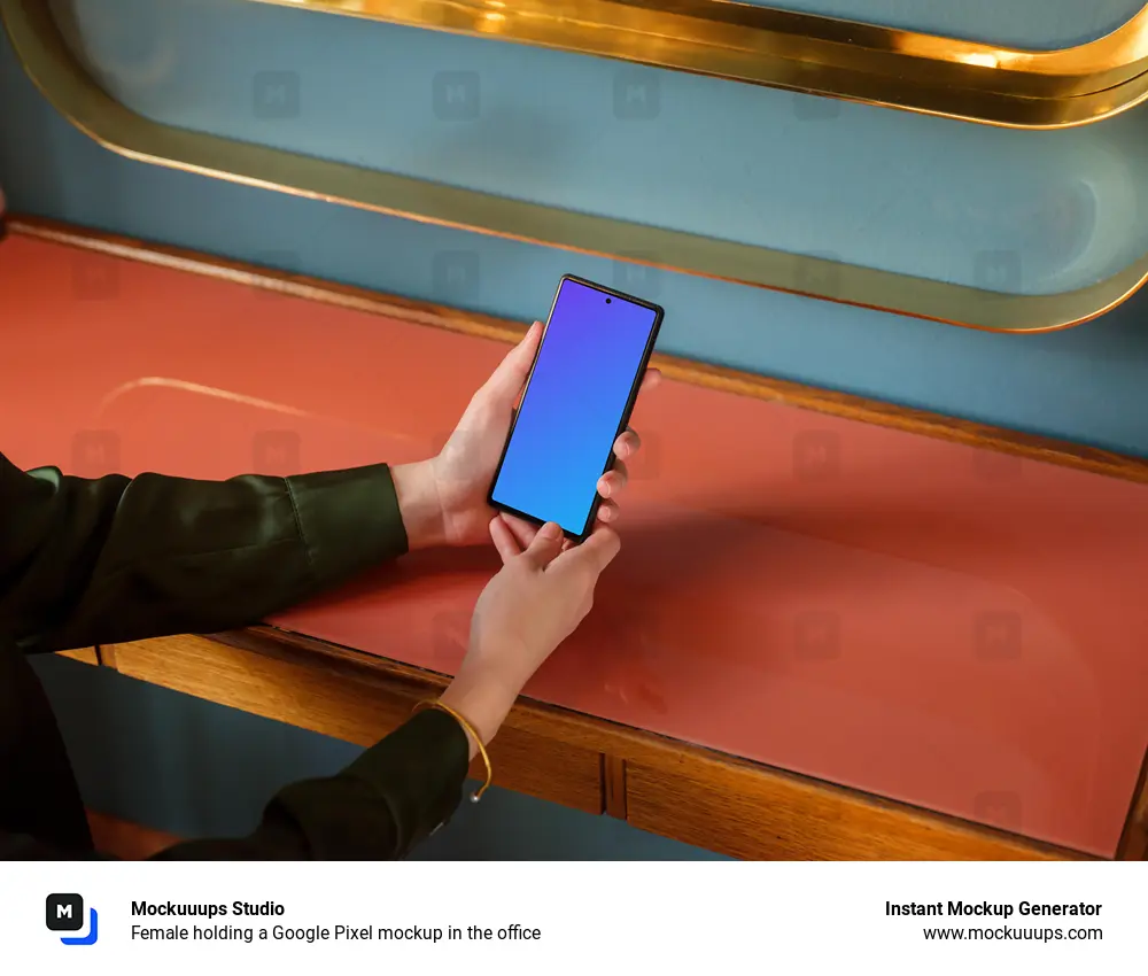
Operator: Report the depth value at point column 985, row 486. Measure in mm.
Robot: Looks like 1464 mm.
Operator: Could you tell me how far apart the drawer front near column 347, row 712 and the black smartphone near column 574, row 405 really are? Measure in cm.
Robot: ~25.0 cm
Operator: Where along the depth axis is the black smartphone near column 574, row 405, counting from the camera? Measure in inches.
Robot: Close to 53.1 in.
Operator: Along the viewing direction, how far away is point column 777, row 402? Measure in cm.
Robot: Maybe 154.8 cm.
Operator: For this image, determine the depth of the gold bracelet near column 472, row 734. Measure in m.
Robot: About 1.246 m from the camera.
